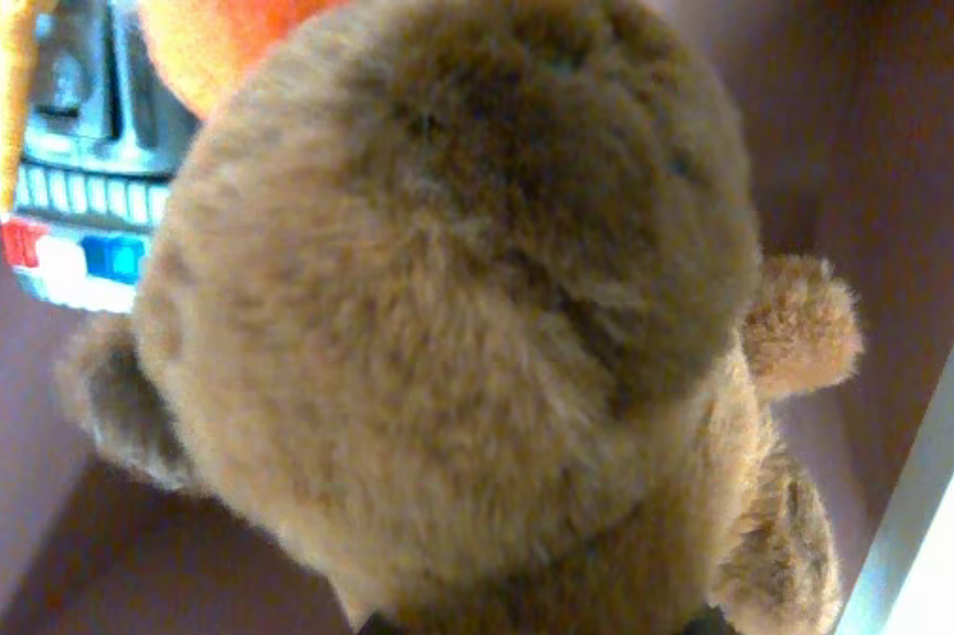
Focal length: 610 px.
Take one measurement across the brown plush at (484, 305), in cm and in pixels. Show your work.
Actual span ≈ 10.9 cm
Opposite edges: (211, 123), (830, 537)
Span in the image = sqrt((830 - 211)^2 + (537 - 123)^2) = 745 px
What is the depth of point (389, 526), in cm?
6.7
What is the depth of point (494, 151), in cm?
6.6
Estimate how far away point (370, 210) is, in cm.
6.6
